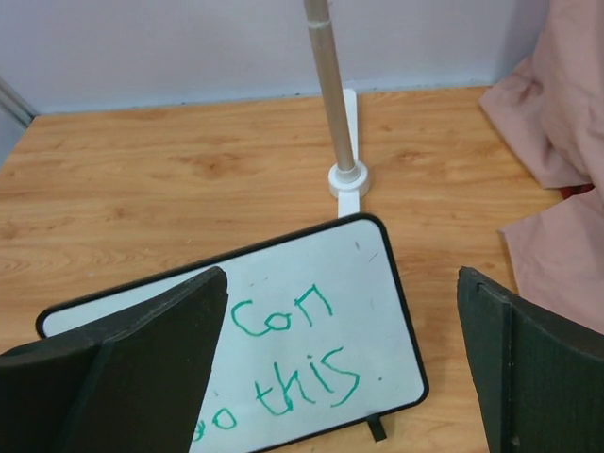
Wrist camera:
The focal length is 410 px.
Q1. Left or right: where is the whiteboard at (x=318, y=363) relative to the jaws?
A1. Relative to the gripper, the whiteboard at (x=318, y=363) is on the left.

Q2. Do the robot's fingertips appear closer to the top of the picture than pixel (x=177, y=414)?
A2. Yes.

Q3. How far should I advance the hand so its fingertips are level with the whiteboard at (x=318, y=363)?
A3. To be level with the whiteboard at (x=318, y=363), the gripper must still advance 6.0cm.

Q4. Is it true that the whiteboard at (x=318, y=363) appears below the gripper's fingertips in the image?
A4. Yes.

